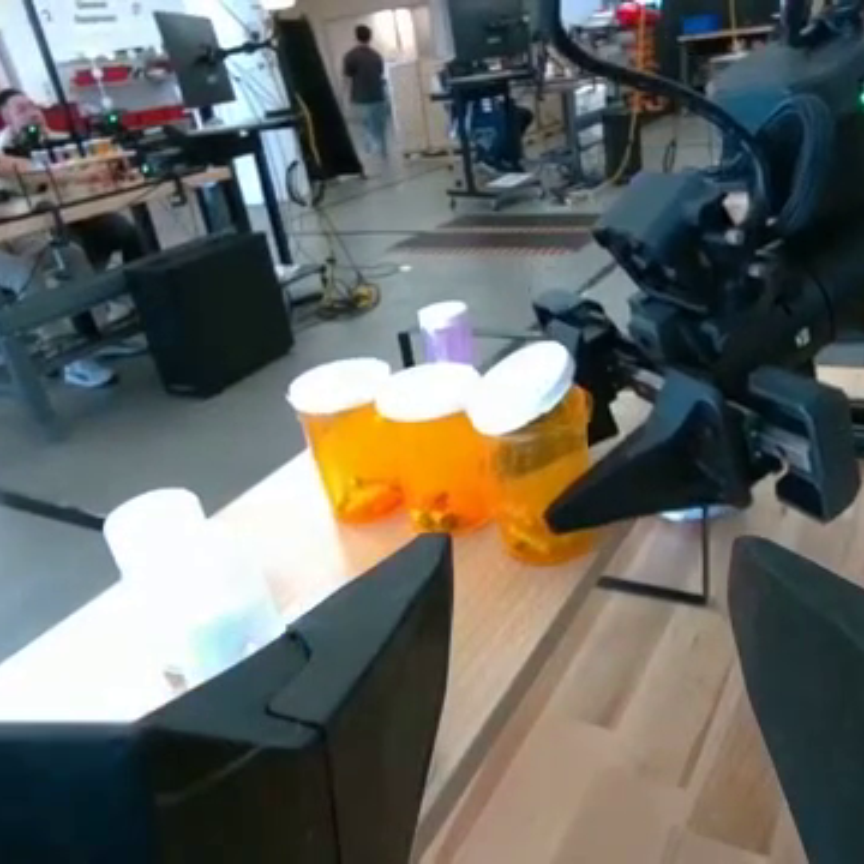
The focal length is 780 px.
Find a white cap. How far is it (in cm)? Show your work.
Location: (526, 382)
Edges: (471, 421), (569, 356)
Size in pixels = √((569 - 471)² + (421 - 356)²) = 118 px
Real size ≈ 4.9 cm
Distance = focal length · real size / size in pixels = 780 · 4.9 / 118 = 32.4 cm
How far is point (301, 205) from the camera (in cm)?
503.1
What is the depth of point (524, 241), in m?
4.905
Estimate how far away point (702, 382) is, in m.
0.287
